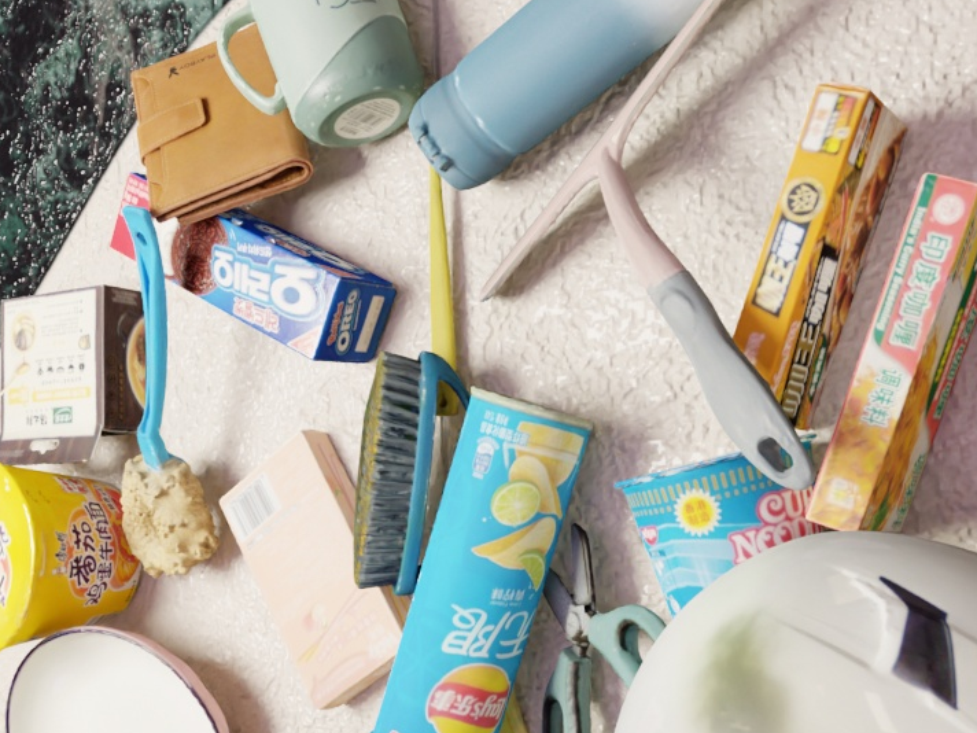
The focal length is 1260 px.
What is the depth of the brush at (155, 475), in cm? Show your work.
Edges: (124, 206), (199, 563)
Real size across the view ≈ 23.7 cm
Apparent size = √((199 - 124)² + (563 - 206)²) = 365 px
Distance = focal length · real size / apparent size = 1260 · 23.7 / 365 = 81.8 cm
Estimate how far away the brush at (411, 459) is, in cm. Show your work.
Edges: (430, 352), (377, 586)
Real size across the view ≈ 13.8 cm
Apparent size = √((430 - 377)² + (586 - 352)²) = 240 px
Distance = focal length · real size / apparent size = 1260 · 13.8 / 240 = 72.5 cm
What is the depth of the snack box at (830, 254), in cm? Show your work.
Edges: (867, 89), (771, 389)
Real size across the view ≈ 14.8 cm
Apparent size = √((867 - 771)² + (389 - 89)²) = 315 px
Distance = focal length · real size / apparent size = 1260 · 14.8 / 315 = 59.2 cm
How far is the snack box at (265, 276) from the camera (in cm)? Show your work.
Edges: (174, 231), (383, 334)
Real size across the view ≈ 15.0 cm
Apparent size = √((383 - 174)² + (334 - 231)²) = 233 px
Distance = focal length · real size / apparent size = 1260 · 15.0 / 233 = 81.1 cm
